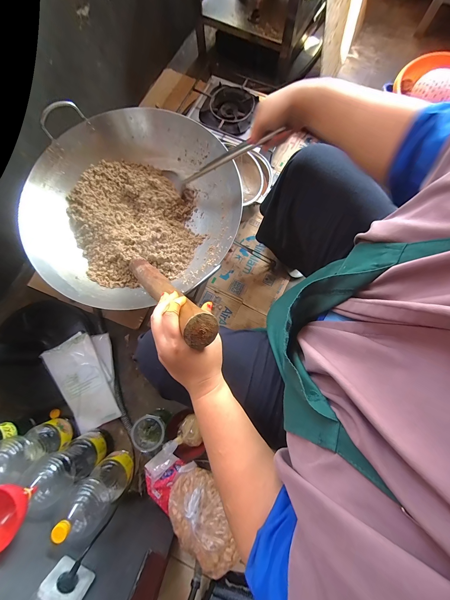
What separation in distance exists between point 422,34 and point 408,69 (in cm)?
57.3

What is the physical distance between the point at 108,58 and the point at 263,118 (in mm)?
900

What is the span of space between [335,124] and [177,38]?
1.17 m

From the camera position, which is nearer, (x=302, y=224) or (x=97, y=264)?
(x=302, y=224)

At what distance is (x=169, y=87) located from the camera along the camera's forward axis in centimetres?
105.0

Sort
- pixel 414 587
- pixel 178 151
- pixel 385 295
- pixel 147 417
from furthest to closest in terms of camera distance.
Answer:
1. pixel 178 151
2. pixel 147 417
3. pixel 385 295
4. pixel 414 587

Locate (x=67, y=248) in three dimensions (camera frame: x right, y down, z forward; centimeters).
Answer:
(-45.7, -15.0, 66.9)

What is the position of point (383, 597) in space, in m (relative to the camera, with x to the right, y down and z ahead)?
(0.080, 0.150, 0.116)

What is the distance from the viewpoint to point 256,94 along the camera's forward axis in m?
0.92

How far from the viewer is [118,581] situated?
0.50 metres

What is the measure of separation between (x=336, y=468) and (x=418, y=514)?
0.06 metres

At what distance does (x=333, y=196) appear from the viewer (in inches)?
17.28

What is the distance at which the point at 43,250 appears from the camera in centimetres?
60.8

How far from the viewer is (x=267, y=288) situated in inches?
34.20

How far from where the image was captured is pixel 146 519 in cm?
65.8

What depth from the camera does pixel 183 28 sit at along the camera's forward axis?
1.00m

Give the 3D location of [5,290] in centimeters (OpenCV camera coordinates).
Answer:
(-82.7, -3.4, 86.5)

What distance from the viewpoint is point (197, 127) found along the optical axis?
66.3 cm

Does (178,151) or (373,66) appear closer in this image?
(178,151)

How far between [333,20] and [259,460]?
4.564 ft

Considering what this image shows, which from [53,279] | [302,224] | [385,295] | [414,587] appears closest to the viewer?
[414,587]

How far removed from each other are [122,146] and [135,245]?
33.3 cm

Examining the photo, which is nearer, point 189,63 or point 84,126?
point 84,126
